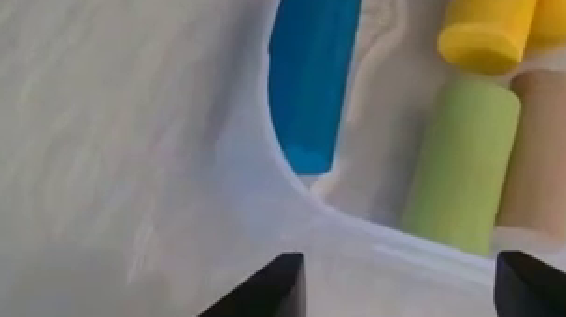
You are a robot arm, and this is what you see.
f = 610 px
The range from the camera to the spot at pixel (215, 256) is 190 mm.
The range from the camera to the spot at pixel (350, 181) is 210 mm.
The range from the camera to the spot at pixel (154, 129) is 192 mm.
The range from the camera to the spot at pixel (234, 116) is 201 mm.
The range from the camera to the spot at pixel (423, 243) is 188 mm.
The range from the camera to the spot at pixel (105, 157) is 186 mm.
